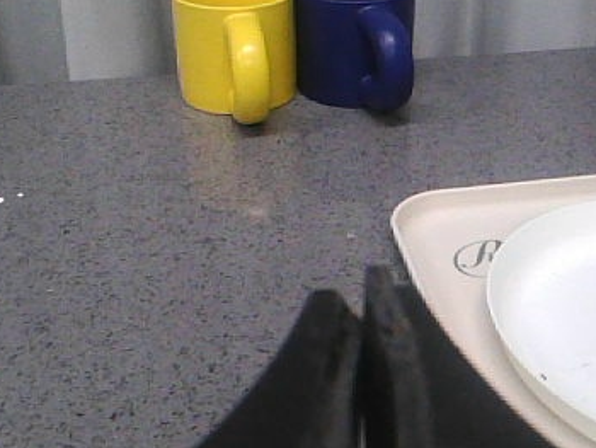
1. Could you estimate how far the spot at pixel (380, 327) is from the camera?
roughly 10.5 centimeters
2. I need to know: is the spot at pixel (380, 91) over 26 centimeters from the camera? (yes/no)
yes
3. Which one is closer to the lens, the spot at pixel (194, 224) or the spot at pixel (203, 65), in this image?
the spot at pixel (194, 224)
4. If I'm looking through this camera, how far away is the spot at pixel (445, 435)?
roughly 7.7 centimeters
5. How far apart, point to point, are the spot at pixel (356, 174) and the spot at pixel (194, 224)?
roughly 10.7 centimeters
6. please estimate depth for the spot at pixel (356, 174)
roughly 51.9 centimeters
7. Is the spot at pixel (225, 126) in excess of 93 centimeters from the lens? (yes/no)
no
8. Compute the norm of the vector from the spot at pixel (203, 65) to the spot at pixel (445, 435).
roughly 53.4 centimeters
